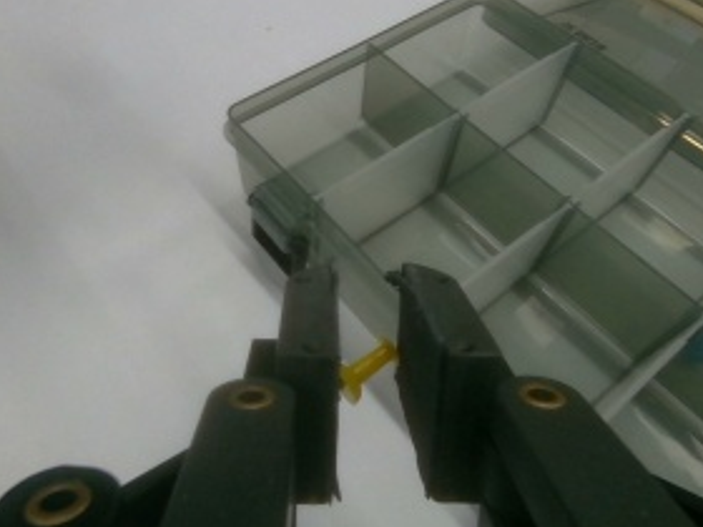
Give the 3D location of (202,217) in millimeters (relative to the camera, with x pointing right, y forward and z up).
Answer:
(-59, 212, 18)

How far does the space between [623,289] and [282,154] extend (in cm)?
12.9

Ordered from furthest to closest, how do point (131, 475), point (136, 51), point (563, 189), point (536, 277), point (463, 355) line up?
point (136, 51), point (563, 189), point (536, 277), point (131, 475), point (463, 355)

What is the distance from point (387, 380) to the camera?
0.594ft

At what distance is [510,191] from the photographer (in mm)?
191

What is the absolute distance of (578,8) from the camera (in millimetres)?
292

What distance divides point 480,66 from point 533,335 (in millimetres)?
127

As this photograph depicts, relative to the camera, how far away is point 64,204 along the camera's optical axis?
21.1 centimetres

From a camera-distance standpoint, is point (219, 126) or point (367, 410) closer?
point (367, 410)

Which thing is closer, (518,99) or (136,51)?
(518,99)

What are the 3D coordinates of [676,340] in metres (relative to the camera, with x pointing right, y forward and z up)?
(0.089, 0.155, -0.021)

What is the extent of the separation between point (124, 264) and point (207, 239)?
32mm

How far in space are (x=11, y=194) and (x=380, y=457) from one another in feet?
0.58

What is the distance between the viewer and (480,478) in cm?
7.6

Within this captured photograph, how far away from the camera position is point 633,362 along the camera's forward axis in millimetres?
183

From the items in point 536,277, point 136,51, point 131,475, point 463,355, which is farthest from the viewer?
point 136,51

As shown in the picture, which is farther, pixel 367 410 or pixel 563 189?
pixel 563 189

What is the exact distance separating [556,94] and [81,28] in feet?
0.75

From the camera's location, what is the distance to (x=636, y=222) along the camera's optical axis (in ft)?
0.72

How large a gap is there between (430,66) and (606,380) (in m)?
0.14

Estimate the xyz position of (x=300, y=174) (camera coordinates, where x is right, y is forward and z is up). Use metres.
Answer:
(-0.021, 0.222, 0.036)

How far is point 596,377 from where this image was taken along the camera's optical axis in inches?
7.27

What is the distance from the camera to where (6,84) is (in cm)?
24.4
